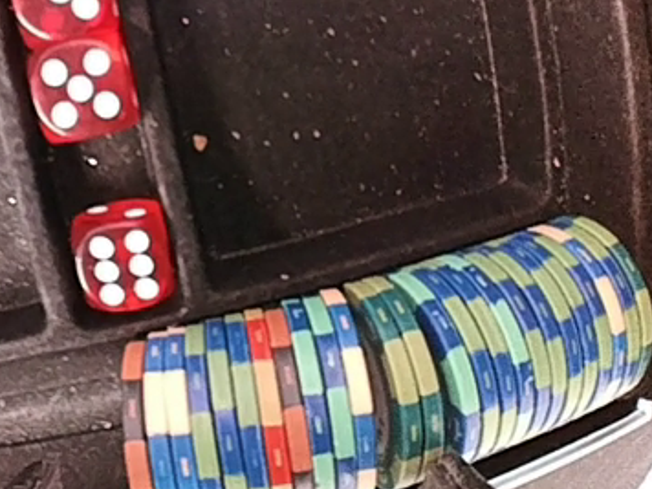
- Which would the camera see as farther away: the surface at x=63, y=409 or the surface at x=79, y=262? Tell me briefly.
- Probably the surface at x=63, y=409.
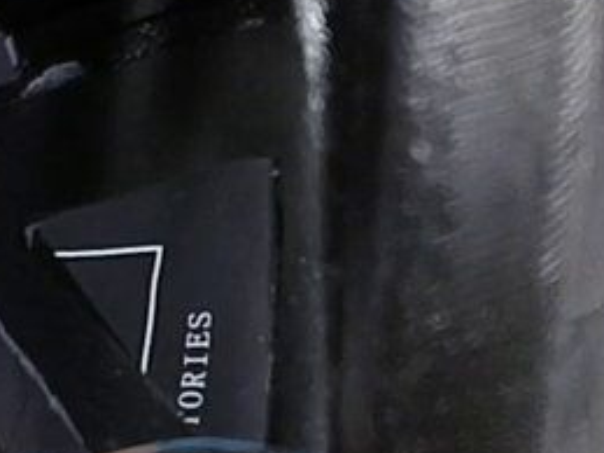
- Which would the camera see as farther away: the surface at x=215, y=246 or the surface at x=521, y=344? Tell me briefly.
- Probably the surface at x=215, y=246.
